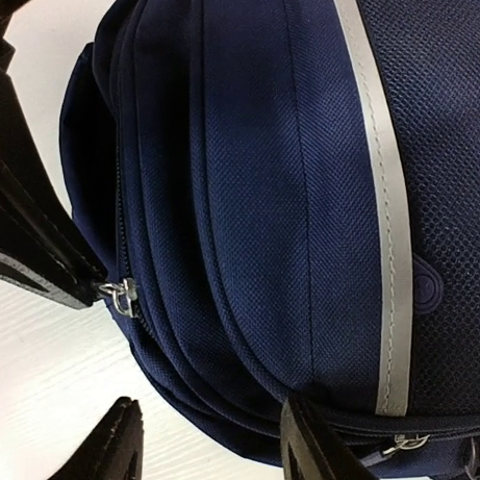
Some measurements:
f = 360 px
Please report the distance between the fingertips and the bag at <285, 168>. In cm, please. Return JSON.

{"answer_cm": 7.2}

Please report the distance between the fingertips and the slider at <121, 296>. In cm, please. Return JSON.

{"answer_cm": 5.1}

